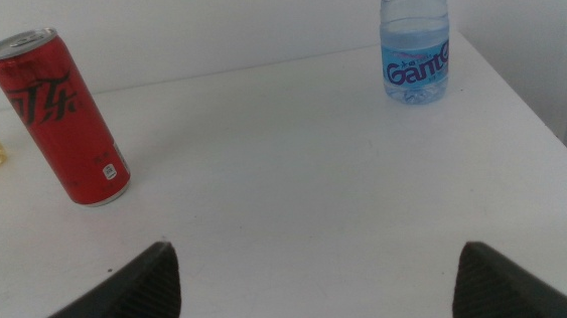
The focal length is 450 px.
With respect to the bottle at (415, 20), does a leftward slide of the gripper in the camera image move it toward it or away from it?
away from it
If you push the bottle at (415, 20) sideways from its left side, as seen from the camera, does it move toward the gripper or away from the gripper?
away from the gripper
